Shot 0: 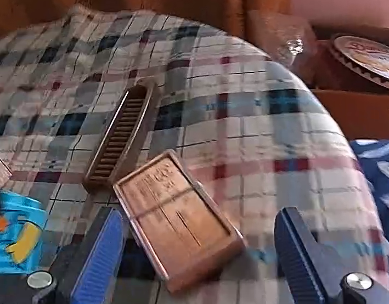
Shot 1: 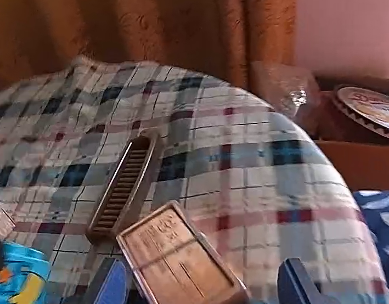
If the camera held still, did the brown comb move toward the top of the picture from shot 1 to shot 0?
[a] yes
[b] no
a
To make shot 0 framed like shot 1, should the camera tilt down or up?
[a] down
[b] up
b
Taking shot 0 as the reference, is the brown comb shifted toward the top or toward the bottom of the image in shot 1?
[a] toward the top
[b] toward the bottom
b
